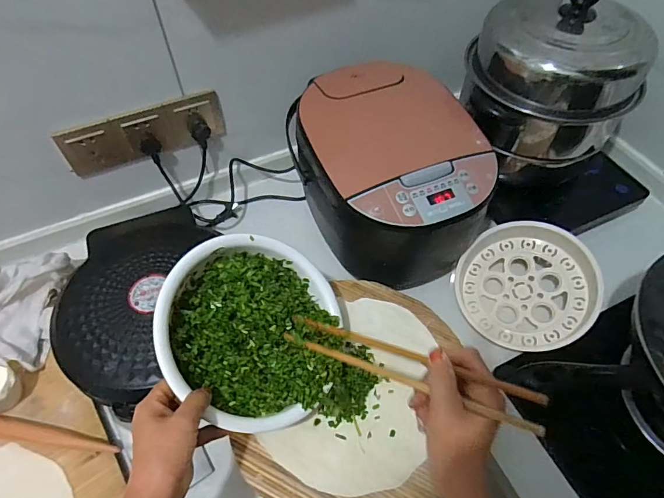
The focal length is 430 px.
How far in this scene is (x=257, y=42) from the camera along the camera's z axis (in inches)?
29.36

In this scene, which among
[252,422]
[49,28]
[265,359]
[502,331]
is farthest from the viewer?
[49,28]

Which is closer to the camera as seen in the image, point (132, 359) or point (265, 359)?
point (265, 359)

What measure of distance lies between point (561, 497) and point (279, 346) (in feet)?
1.40

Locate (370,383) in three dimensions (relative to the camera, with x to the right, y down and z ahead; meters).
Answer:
(0.048, 0.171, 0.545)

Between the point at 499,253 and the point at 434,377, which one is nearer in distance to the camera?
the point at 434,377

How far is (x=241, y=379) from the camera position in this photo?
1.574 ft

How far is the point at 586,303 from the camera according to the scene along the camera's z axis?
2.236ft

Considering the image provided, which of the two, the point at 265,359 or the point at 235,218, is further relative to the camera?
the point at 235,218

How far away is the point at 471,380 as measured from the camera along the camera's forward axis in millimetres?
354

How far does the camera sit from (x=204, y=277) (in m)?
0.51

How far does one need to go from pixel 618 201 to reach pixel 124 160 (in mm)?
906

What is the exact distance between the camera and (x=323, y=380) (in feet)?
1.64

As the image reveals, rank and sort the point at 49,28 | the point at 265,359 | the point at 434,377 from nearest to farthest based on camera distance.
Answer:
the point at 434,377, the point at 265,359, the point at 49,28

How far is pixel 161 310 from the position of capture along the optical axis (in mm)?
439

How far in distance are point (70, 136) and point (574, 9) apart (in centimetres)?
79.8

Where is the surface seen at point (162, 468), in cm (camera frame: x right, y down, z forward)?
(-14.2, 18.4, 35.4)

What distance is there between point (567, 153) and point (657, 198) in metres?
0.27

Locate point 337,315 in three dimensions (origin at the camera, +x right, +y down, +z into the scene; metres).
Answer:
(0.007, 0.085, 0.547)

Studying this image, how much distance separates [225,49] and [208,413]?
564 mm

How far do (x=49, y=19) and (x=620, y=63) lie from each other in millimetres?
952

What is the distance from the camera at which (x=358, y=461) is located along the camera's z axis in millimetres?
499

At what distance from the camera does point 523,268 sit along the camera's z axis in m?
0.74
